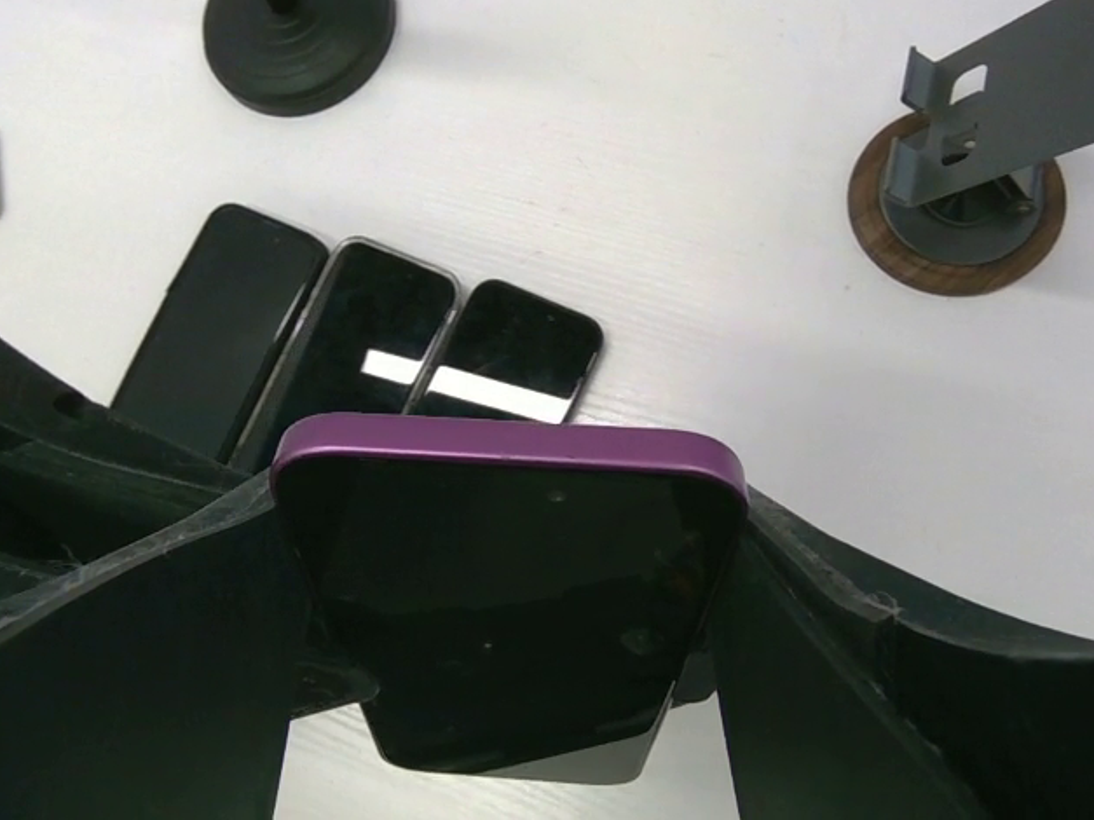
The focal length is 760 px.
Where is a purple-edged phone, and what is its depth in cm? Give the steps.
Location: (515, 545)
Edge pixels: (312, 589), (708, 608)
Size in pixels = √((708 − 312)² + (608 − 589)²) = 396 px
Physical size ≈ 6.5 cm
Distance = focal length × physical size ÷ size in pixels = 760 × 6.5 ÷ 396 = 12.5 cm
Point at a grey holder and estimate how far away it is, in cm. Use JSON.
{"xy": [1091, 60], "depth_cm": 24.7}
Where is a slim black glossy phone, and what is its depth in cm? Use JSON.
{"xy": [382, 306], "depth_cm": 38.1}
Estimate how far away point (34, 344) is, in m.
0.421
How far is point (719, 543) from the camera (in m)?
0.113
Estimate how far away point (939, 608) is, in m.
0.082
